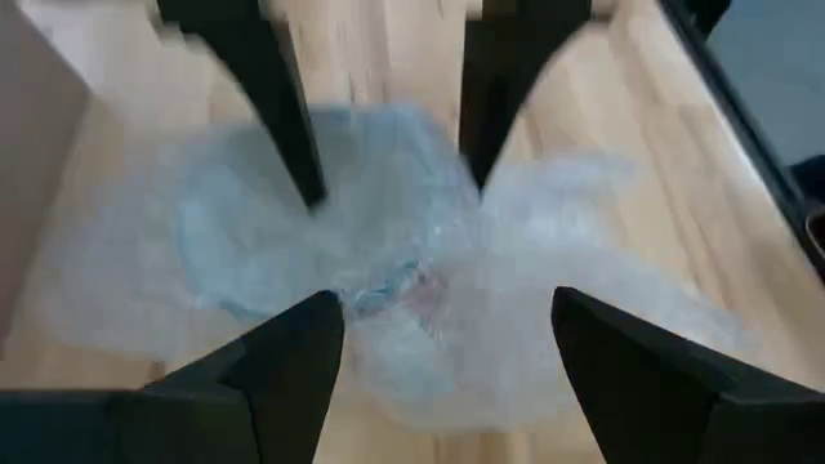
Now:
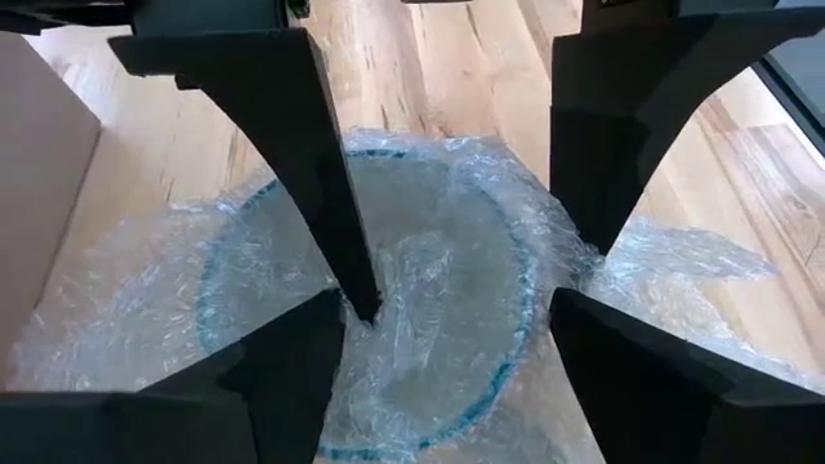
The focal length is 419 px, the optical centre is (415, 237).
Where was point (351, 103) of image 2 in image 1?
[321, 74]
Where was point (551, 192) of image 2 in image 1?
[458, 147]
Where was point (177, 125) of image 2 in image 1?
[160, 90]
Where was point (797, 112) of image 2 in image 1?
[718, 95]
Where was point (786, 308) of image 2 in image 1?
[682, 262]
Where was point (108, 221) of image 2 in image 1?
[97, 174]
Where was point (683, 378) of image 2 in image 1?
on the gripper
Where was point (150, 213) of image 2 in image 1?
[135, 168]
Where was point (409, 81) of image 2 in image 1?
[375, 56]
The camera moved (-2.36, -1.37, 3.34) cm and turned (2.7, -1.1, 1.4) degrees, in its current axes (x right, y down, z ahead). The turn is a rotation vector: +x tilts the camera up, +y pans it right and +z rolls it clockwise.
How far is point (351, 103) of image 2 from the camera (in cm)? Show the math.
Match in image 1: (321, 74)
Lens distortion: small
With the camera's turn undone = (321, 74) rotated by (-2.7, 1.1, -1.4) degrees = (327, 99)
Parallax in x = 327 - 351 = -24 px
Pixels from centre = 327 - 415 = -88 px
Depth = (focal length * move right - pixels from centre * move ahead) / parallax = (419 * (-2.36) - (-88) * 3.34) / (-24) = (-988.84 - (-293.92)) / (-24) = -694.92 / (-24) = 29.0 cm
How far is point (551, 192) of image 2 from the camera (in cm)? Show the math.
Match in image 1: (458, 147)
Lens distortion: small
With the camera's turn undone = (458, 147) rotated by (-2.7, 1.1, -1.4) degrees = (464, 166)
Parallax in x = 464 - 551 = -87 px
Pixels from centre = 464 - 415 = 49 px
Depth = (focal length * move right - pixels from centre * move ahead) / parallax = (419 * (-2.36) - 49 * 3.34) / (-87) = (-988.84 - 163.66) / (-87) = -1152.5 / (-87) = 13.2 cm
